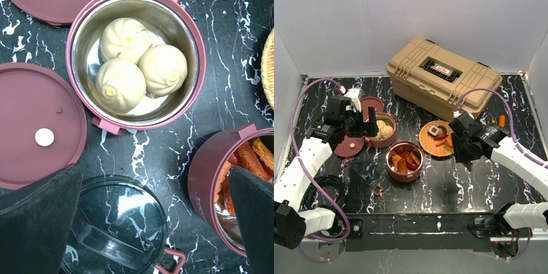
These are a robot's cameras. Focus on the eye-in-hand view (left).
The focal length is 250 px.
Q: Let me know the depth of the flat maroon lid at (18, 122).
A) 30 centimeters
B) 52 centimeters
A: A) 30 centimeters
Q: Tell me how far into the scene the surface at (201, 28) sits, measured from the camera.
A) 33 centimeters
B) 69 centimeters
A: A) 33 centimeters
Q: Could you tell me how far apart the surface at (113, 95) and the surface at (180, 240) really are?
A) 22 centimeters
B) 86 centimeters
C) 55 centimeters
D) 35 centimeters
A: A) 22 centimeters
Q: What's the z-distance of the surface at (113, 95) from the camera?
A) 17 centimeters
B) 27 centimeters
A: B) 27 centimeters
